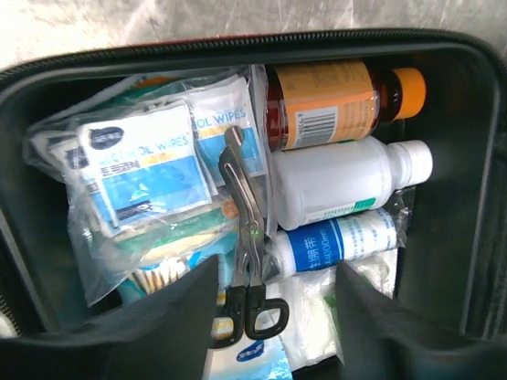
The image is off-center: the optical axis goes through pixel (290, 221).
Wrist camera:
1. Give the position of the medicine kit in the camera frame (x right, y down, z forward), in meters.
[-0.048, -0.017, 0.175]
